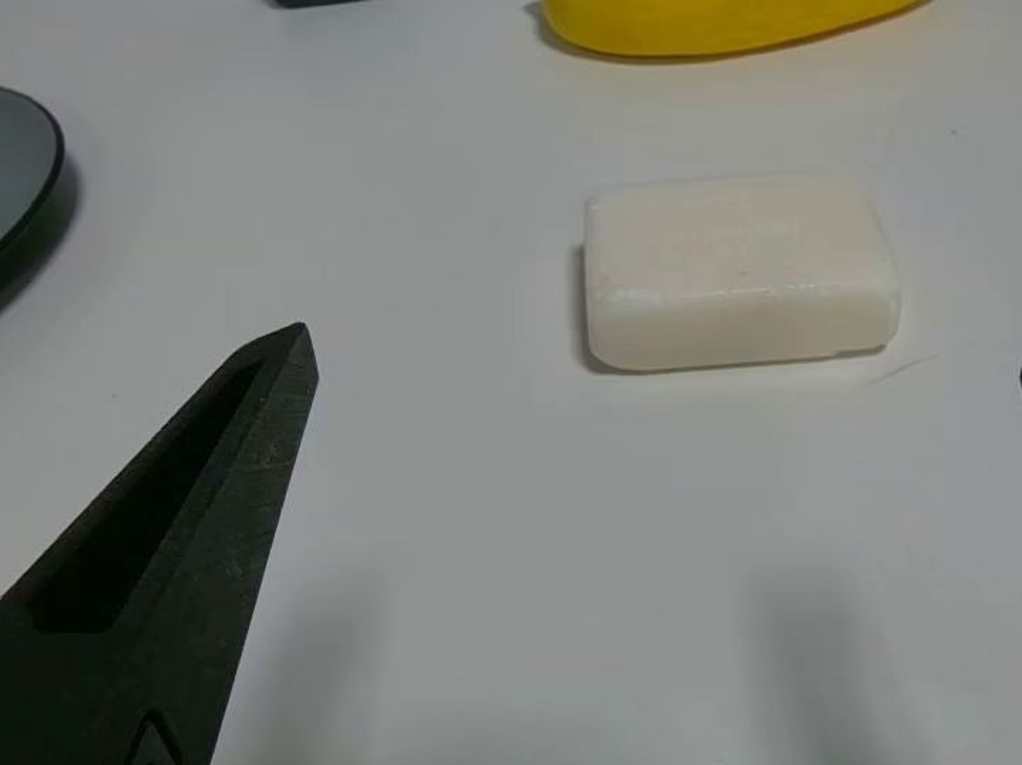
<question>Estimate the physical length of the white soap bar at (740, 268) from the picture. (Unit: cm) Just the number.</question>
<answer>9.0</answer>
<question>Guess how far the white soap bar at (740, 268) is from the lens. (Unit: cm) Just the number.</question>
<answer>26.8</answer>
